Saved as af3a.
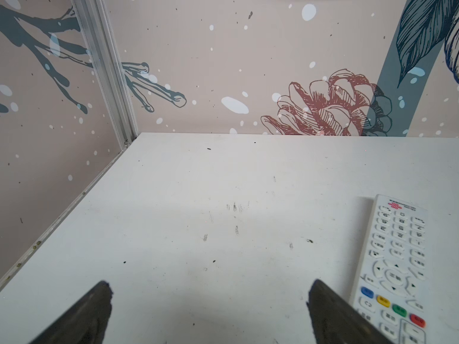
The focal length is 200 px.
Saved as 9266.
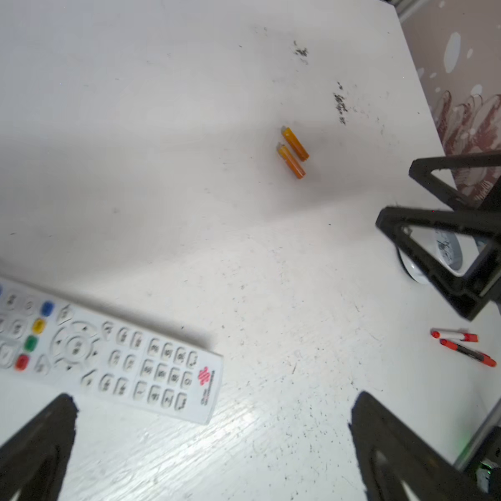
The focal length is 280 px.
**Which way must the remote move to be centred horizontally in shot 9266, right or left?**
right

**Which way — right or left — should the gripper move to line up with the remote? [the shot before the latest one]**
right

